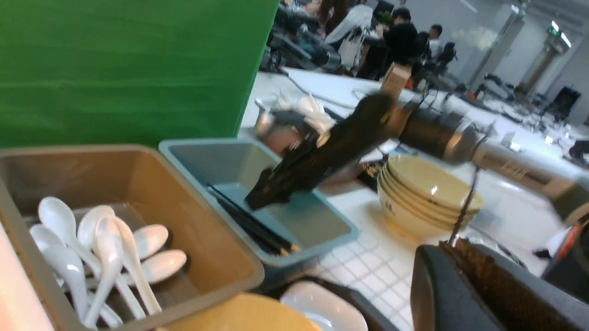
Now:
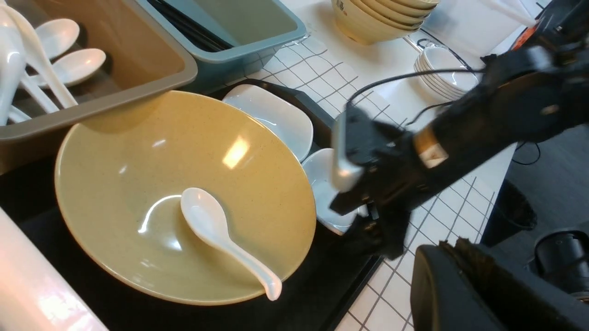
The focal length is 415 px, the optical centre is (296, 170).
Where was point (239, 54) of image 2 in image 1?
[301, 257]
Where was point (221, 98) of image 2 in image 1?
[280, 295]
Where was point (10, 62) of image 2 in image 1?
[111, 265]
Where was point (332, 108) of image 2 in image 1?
[386, 306]
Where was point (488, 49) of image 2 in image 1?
[539, 244]
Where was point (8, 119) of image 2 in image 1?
[99, 318]
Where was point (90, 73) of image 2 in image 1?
[172, 273]
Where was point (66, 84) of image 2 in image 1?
[150, 284]
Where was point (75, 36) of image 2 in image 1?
[164, 239]
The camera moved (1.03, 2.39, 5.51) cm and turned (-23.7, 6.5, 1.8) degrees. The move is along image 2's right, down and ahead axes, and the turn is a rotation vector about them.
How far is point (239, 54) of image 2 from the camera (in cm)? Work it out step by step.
Match in image 1: (301, 257)
Lens distortion: small
Corrected for the turn = (301, 257) rotated by (23.7, -6.5, -1.8) degrees = (253, 83)
Shift in y = 83 - 54 = 29 px
Pixels from centre = 83 - 170 = -87 px
Depth = (focal length * move down - pixels from centre * move ahead) / shift = (415 * 2.39 - (-87) * 5.51) / 29 = (991.85 - (-479.37)) / 29 = 1471.22 / 29 = 50.7 cm
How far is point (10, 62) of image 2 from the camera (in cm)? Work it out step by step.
Match in image 1: (111, 265)
Lens distortion: small
Corrected for the turn = (111, 265) rotated by (23.7, -6.5, -1.8) degrees = (54, 98)
Shift in x = 54 - 10 = 44 px
Pixels from centre = 54 - 296 = -242 px
Depth = (focal length * move right - pixels from centre * move ahead) / shift = (415 * 1.03 - (-242) * 5.51) / 44 = (427.45 - (-1333.42)) / 44 = 1760.87 / 44 = 40.0 cm
